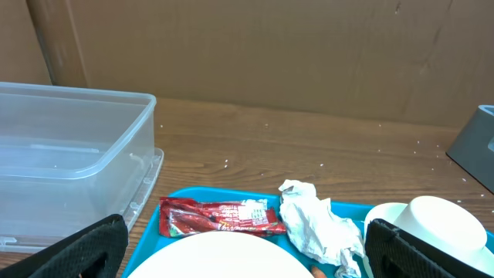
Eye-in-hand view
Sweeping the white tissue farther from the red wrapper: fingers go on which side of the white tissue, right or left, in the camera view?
Left
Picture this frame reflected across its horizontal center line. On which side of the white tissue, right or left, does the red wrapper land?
Left
